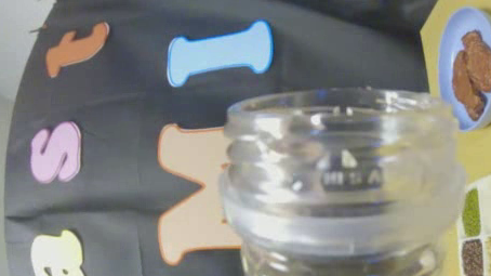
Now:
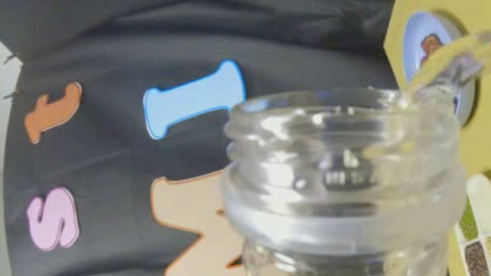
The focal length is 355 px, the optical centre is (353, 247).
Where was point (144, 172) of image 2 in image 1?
[156, 116]
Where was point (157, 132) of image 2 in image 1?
[176, 80]
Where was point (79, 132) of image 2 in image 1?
[98, 70]
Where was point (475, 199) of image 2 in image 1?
[484, 198]
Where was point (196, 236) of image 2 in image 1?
[197, 186]
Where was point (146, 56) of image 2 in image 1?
[180, 6]
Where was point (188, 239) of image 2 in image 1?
[189, 188]
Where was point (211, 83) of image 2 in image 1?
[240, 40]
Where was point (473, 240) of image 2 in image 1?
[473, 237]
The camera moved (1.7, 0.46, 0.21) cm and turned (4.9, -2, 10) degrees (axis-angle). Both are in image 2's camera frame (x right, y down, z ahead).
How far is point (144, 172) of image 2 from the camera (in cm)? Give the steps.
In image 1: (156, 116)
Lens distortion: too large to triangulate
Estimated depth ≈ 78.6 cm
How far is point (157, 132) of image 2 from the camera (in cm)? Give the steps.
In image 1: (176, 80)
Lens distortion: too large to triangulate
Estimated depth ≈ 78.7 cm
